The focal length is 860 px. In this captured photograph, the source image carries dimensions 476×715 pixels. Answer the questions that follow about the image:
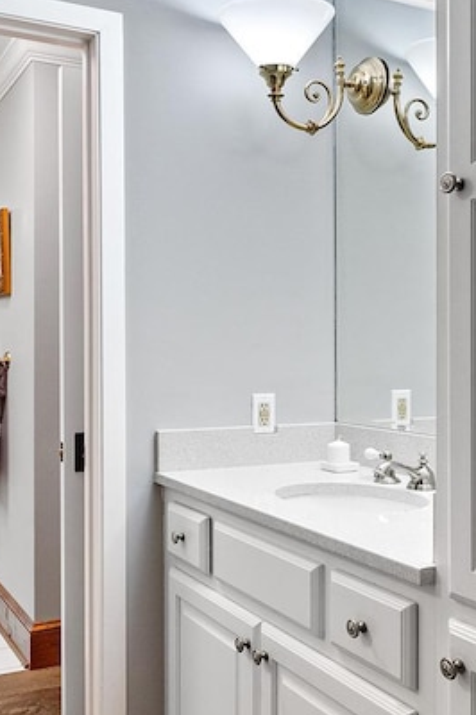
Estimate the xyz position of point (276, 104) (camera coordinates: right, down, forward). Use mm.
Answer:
(96, -667, 2319)

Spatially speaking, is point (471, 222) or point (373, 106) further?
point (373, 106)

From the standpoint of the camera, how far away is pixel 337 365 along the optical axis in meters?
2.56

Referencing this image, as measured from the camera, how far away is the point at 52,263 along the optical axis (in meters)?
3.33

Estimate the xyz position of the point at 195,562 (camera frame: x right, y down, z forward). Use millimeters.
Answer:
(-106, 505, 2074)

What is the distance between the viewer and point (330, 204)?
2571 mm

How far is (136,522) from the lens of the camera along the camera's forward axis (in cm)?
225

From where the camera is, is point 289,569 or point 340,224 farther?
point 340,224

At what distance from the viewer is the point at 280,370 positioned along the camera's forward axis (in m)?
2.48

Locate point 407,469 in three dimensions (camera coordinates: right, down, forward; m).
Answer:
(0.41, 0.28, 2.13)

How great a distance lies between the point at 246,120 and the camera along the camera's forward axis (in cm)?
243

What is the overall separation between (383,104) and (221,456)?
106cm

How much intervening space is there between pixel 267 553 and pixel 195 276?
0.88 m

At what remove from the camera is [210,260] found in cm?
236

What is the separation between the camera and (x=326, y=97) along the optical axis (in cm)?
258

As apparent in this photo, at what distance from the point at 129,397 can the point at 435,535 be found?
111 cm

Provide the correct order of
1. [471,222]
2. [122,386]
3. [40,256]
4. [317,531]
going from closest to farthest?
1. [471,222]
2. [317,531]
3. [122,386]
4. [40,256]

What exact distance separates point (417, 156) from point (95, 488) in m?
1.20

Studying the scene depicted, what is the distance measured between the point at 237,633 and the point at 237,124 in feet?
4.49

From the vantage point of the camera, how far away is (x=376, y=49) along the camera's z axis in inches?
97.0

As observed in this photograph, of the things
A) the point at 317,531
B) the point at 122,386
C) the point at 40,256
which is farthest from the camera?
the point at 40,256

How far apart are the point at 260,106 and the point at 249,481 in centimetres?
106

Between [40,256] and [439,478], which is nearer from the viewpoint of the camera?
[439,478]
